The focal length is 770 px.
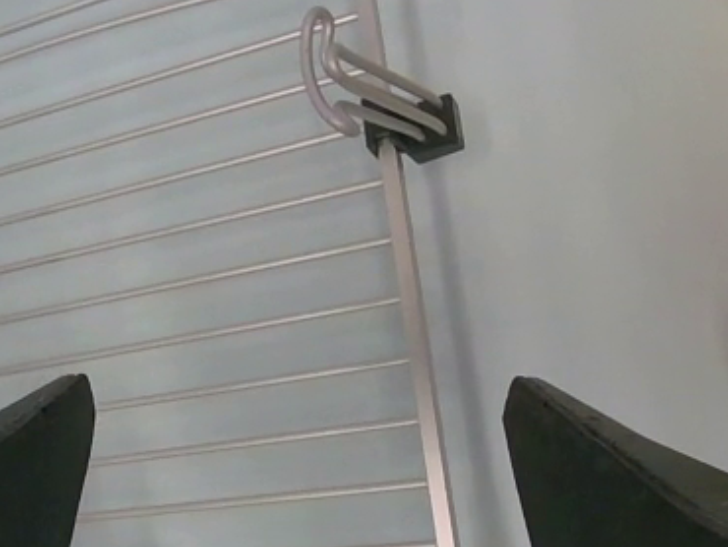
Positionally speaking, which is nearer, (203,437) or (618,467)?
(618,467)

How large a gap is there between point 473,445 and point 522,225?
0.313 feet

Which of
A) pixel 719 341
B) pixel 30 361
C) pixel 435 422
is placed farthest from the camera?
pixel 30 361

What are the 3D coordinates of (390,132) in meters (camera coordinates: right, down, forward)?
(0.009, -0.049, 0.276)

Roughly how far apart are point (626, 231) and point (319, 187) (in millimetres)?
134

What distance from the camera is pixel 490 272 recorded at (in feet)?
1.094

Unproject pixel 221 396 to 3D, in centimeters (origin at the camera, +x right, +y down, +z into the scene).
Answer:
(-6.8, 5.8, 35.9)

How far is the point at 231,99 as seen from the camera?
1.232 ft

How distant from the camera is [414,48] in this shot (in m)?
0.354

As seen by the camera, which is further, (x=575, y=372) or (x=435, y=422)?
(x=575, y=372)

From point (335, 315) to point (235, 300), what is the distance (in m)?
0.050

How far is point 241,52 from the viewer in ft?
1.232

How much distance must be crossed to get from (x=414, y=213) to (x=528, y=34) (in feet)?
0.297

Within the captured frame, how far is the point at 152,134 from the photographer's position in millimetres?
385

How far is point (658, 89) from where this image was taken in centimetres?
32.5

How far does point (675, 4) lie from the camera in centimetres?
32.7

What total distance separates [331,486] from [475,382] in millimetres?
79

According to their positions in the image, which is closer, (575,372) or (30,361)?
(575,372)

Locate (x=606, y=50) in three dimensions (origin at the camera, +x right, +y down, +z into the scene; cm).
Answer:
(10.0, -9.2, 33.2)

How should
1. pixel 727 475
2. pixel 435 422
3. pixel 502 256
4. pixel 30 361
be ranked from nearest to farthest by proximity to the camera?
pixel 727 475, pixel 435 422, pixel 502 256, pixel 30 361

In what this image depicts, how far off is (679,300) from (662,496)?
24.1cm

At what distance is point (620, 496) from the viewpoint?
9.9 centimetres

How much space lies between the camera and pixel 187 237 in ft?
1.226
